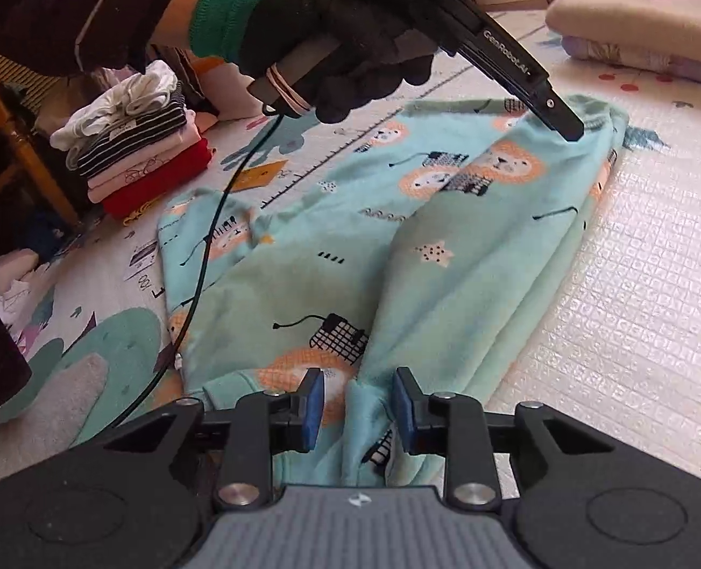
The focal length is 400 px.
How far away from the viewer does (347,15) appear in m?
0.197

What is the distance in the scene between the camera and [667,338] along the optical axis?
0.148 meters

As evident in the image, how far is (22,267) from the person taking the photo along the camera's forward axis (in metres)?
0.705

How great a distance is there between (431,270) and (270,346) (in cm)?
10.9

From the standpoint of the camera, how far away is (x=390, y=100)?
1.704ft

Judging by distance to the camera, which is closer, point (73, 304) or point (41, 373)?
point (41, 373)

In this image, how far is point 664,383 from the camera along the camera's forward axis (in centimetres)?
13.5

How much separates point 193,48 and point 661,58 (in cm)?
49.6

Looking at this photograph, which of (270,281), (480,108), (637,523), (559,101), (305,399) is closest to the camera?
(637,523)

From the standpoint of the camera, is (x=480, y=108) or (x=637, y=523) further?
(x=480, y=108)

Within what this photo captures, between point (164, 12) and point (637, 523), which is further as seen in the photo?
point (164, 12)

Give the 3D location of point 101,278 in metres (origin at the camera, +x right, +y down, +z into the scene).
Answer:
(-0.344, -0.007, 0.478)

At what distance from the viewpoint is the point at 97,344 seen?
1.162ft

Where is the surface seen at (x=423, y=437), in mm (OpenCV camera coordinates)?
(17, 37, 91)

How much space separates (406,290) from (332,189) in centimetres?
19.7

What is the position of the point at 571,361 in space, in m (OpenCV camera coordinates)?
(0.104, 0.036, 0.166)

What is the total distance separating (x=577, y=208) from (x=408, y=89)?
41.3 centimetres

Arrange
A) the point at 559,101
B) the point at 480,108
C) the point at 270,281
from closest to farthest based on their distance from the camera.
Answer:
1. the point at 559,101
2. the point at 270,281
3. the point at 480,108

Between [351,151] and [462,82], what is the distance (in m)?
0.208

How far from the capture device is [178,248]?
403 mm

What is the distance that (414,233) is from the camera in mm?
221

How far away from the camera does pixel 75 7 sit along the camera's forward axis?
18.1 centimetres

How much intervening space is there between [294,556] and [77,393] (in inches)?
13.09
